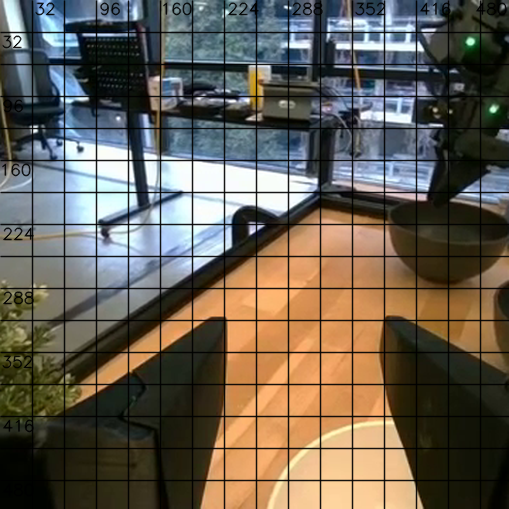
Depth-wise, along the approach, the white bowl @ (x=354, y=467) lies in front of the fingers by 11.5 cm.
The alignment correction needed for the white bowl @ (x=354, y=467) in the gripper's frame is 4.2 cm right and 15.2 cm down.
